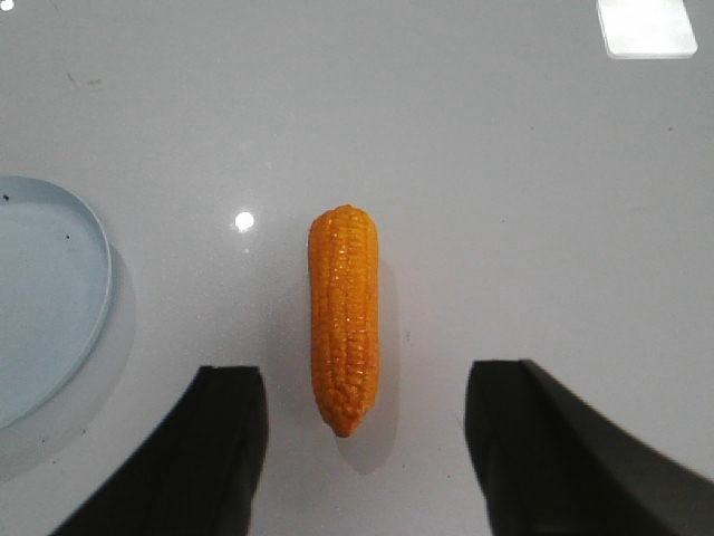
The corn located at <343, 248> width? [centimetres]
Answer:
3.6 centimetres.
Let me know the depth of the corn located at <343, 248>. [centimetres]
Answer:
31.9 centimetres.
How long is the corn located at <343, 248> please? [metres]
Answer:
0.134 metres.
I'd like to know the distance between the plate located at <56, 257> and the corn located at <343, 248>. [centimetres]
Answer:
20.4 centimetres.
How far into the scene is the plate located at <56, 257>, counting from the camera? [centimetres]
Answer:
37.7 centimetres.
